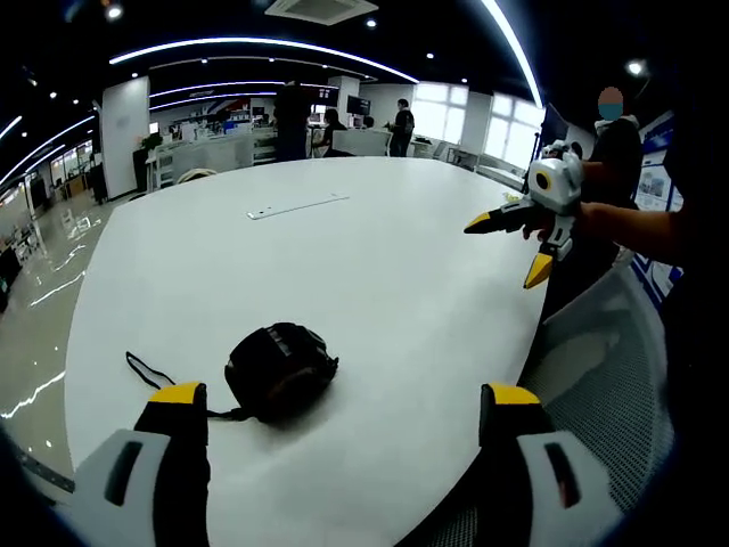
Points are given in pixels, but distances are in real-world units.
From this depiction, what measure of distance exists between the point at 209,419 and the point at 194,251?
32.7 cm

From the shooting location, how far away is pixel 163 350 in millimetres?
213

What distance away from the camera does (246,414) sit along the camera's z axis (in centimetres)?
18.0

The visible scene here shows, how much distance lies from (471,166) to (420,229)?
5.724 meters

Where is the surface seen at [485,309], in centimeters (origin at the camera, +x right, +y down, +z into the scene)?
(20.7, 4.9, 34.1)

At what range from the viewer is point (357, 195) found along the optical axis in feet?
2.341

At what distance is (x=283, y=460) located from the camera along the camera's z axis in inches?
6.11

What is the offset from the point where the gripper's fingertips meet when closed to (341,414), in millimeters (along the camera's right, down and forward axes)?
(-16, 68, 85)

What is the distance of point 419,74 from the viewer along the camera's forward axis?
15.536 feet

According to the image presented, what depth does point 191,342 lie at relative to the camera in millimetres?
233

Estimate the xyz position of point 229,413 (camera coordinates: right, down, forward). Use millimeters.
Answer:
(-116, 124, 177)

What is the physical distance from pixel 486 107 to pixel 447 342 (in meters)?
6.513

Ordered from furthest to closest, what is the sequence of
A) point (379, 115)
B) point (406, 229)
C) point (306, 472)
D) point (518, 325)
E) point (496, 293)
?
1. point (379, 115)
2. point (406, 229)
3. point (496, 293)
4. point (518, 325)
5. point (306, 472)

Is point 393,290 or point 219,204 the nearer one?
point 393,290

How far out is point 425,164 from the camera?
1533mm

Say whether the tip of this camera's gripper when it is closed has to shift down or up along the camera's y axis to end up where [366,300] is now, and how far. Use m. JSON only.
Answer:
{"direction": "up", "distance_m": 0.029}

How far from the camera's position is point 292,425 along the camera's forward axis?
0.184 metres

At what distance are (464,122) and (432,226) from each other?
6.206 metres

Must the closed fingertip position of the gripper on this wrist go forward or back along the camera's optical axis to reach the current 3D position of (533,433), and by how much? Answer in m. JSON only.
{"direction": "back", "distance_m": 0.060}

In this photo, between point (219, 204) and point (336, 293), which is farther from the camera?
point (219, 204)

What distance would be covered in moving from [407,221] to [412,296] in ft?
0.962

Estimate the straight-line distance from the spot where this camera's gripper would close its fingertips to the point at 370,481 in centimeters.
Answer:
11.6

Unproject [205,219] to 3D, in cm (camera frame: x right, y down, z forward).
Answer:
(-36.4, -14.4, 49.7)

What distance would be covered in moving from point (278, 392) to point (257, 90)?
7.072m

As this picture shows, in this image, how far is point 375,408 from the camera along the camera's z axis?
0.683 ft

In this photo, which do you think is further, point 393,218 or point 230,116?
point 230,116

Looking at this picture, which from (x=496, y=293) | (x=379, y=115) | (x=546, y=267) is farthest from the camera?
(x=379, y=115)
